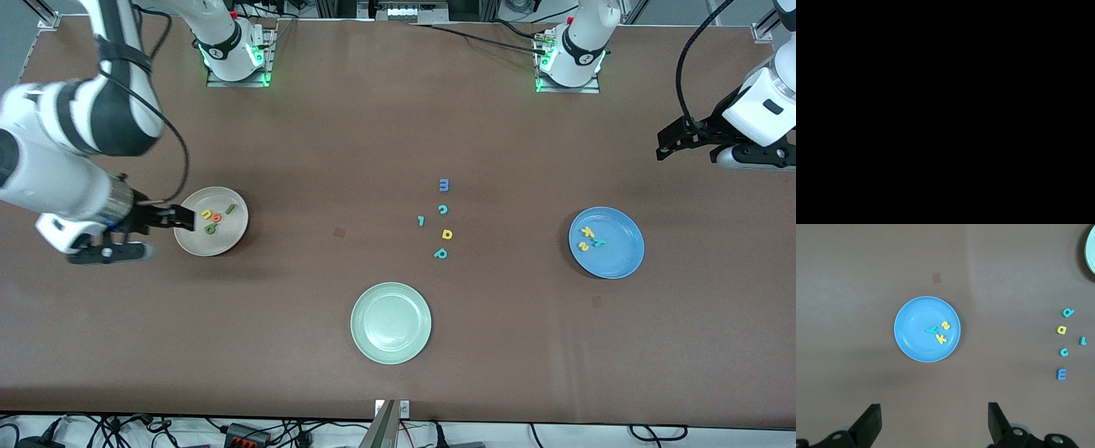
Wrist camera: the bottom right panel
Input: Check whether the end effector's approach axis comes within 4 cm of the blue plate at (x=913, y=338). (yes/no)
Output: no
Input: Question for the scene: gripper goes 20 cm ahead in its facing direction — is the blue plate at (x=913, y=338) still beyond it? (yes/no)
Output: yes
